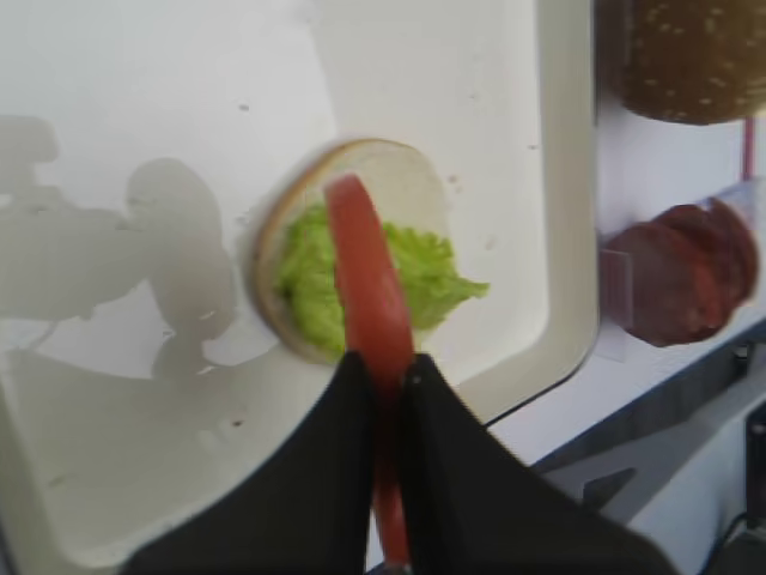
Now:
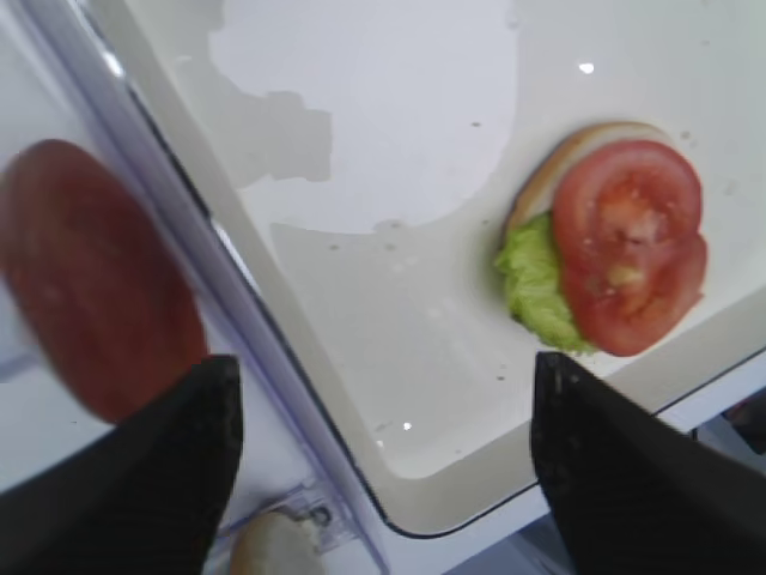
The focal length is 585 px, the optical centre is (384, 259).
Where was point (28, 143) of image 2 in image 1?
out of view
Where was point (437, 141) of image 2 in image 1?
[186, 114]
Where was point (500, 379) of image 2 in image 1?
[245, 424]
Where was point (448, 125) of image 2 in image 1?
[200, 99]
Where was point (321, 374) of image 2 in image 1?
out of view
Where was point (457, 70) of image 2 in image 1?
[215, 43]
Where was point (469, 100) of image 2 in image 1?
[227, 79]
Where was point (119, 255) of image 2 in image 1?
out of view
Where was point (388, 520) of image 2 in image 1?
out of view
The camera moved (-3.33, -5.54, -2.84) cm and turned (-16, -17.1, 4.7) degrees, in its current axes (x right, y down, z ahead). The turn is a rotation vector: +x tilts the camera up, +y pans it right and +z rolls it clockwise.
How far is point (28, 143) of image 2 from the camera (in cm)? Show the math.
Match in image 1: out of view, so can't triangulate
Depth by eye: about 17.5 cm
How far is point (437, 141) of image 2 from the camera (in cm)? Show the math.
Match in image 1: (186, 114)
Lens distortion: small
With the camera's turn undone = (186, 114) rotated by (16, 17.1, -4.7) degrees = (339, -52)
Parallax in y = -52 - 141 = -193 px
Pixels from centre = -52 - 259 = -311 px
Depth = (focal length * move down - pixels from centre * move ahead) / parallax = (585 * (-5.54) - (-311) * (-2.84)) / (-193) = (-3240.9 - 883.24) / (-193) = -4124.14 / (-193) = 21.4 cm
